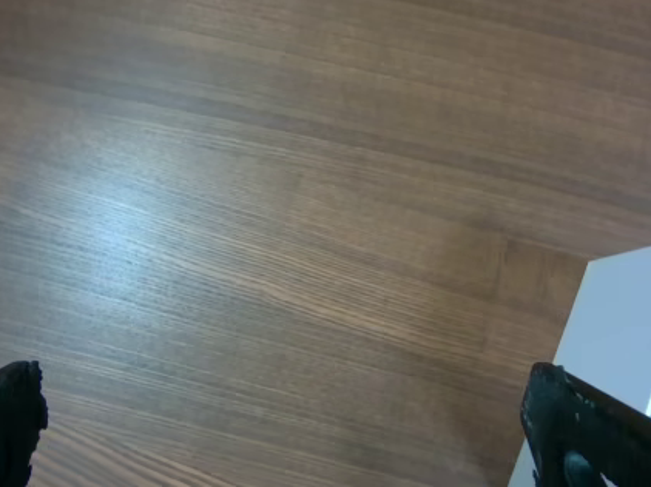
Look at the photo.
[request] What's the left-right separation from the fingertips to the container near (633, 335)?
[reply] right 20.0 centimetres
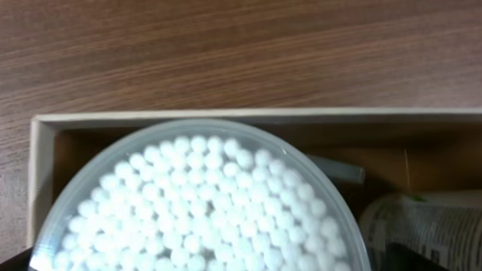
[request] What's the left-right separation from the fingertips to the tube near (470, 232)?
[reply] right 8.3 centimetres
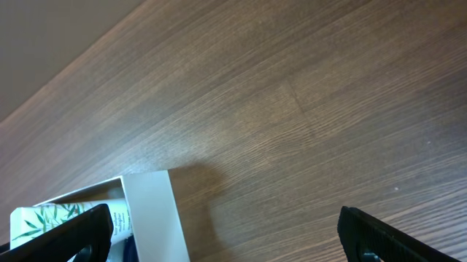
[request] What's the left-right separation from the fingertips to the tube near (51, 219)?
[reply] left 17.6 centimetres
